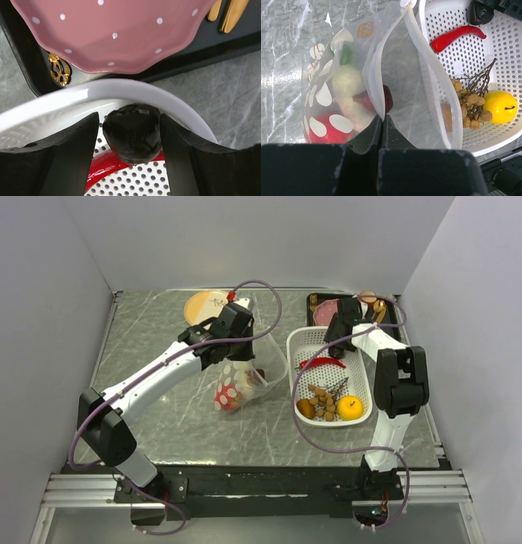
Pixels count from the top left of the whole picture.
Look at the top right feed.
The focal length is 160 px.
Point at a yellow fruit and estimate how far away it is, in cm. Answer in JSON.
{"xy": [501, 107], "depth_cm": 35.6}
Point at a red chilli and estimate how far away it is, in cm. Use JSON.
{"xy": [456, 36], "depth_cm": 35.3}
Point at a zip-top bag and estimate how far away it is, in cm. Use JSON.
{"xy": [395, 73], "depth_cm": 35.4}
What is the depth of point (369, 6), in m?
0.322
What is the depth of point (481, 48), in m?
0.399
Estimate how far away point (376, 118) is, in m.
0.126
